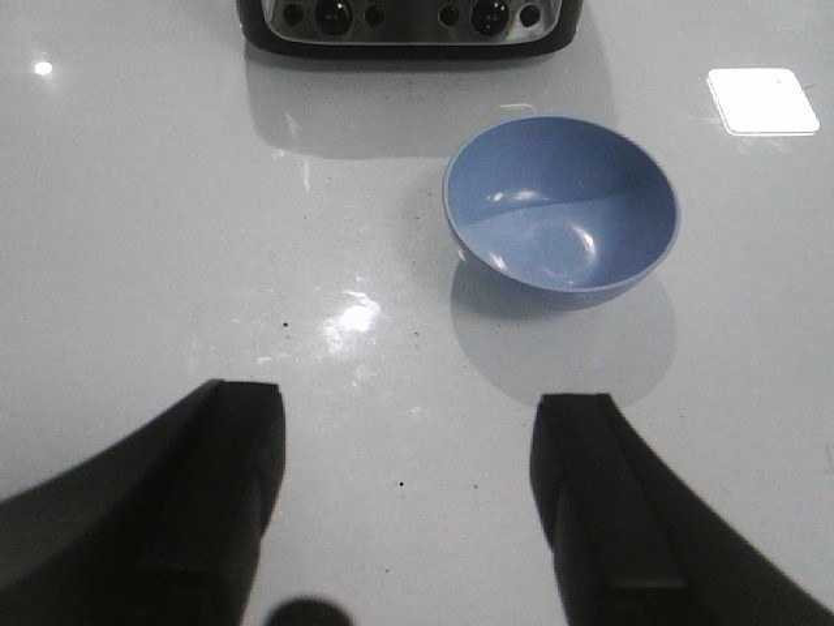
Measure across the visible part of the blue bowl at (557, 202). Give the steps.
Actual size ~ 13.2 cm
Edge pixels: (460, 150), (659, 260)
Size in pixels = sqrt((659 - 460)**2 + (260 - 150)**2) = 227 px
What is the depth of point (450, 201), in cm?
37.4
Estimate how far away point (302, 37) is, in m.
0.477
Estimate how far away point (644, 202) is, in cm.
38.6
